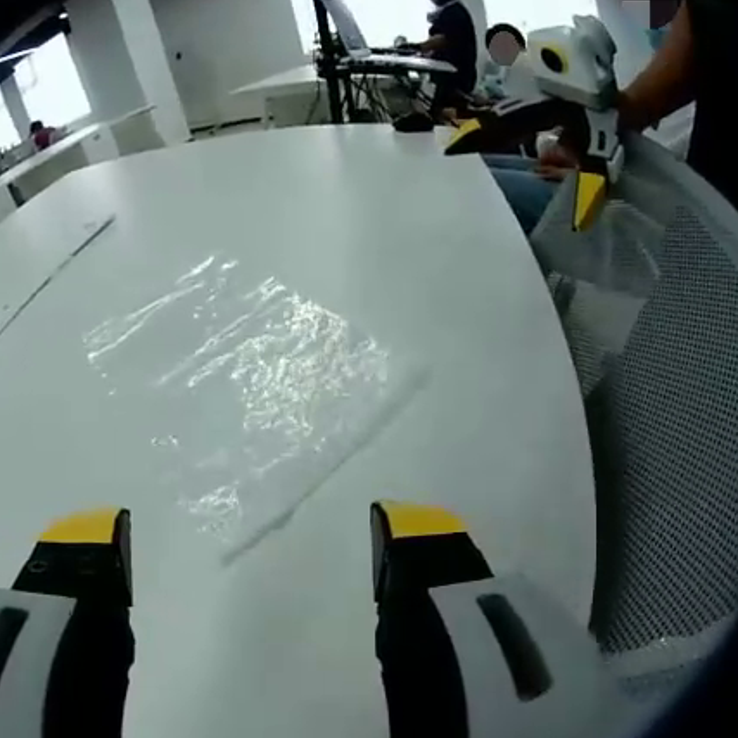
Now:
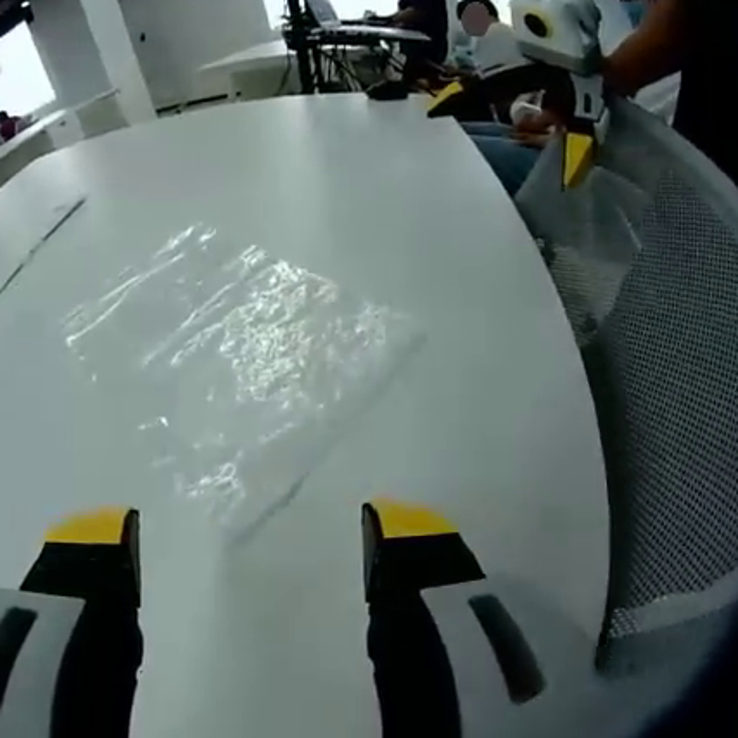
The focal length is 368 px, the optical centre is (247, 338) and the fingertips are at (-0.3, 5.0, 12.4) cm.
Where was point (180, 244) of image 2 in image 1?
[202, 272]
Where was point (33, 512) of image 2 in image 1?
[41, 513]
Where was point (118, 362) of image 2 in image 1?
[135, 381]
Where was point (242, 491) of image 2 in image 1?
[239, 511]
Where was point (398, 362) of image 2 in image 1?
[402, 397]
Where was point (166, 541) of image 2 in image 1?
[164, 552]
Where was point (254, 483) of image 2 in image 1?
[253, 504]
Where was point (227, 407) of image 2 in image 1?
[233, 432]
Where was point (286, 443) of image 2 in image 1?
[286, 469]
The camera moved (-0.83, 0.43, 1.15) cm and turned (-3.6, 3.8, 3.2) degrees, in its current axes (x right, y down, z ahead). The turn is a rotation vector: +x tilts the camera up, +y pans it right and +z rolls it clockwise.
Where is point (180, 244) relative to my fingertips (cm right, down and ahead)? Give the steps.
In image 1: (202, 272)
Lens distortion: small
Without the rotation = (202, 272) rotated by (3.6, -3.8, -3.2) degrees = (172, 250)
Disparity in x = 172 - 180 = -8 px, too small to triangulate
Depth: about 33.9 cm
Right of the camera: about -6.4 cm
Down from the camera: about -9.0 cm
From the fingertips = (right, down, depth) - fingertips = (-6.4, -9.0, 33.9) - (-0.3, 5.0, 12.4) = (-6.1, -14.0, 21.5) cm
Between the fingers? no
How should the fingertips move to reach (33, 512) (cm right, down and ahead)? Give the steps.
In image 1: (41, 513)
Lens distortion: too large to triangulate
Depth: about 18.4 cm
Right of the camera: about -13.5 cm
Down from the camera: about 11.0 cm
From the fingertips = (right, down, depth) - fingertips = (-13.5, 11.0, 18.4) - (-0.3, 5.0, 12.4) = (-13.2, 6.0, 6.0) cm
Between the fingers? no
